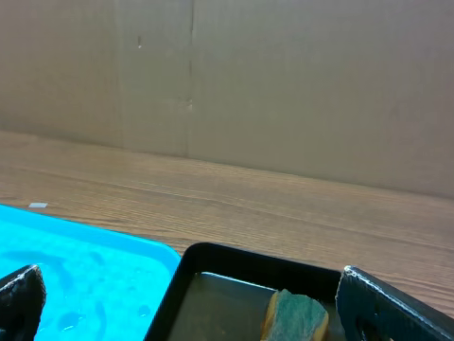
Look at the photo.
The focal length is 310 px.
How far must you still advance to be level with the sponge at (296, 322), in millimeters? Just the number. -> 114
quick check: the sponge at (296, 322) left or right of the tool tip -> right
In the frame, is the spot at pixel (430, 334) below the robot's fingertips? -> yes
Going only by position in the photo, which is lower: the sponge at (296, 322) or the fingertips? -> the sponge at (296, 322)
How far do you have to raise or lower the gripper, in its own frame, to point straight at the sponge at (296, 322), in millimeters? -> down 159
